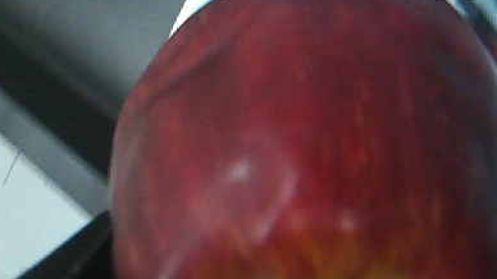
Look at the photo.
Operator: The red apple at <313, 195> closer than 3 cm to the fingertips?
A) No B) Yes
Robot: A) No
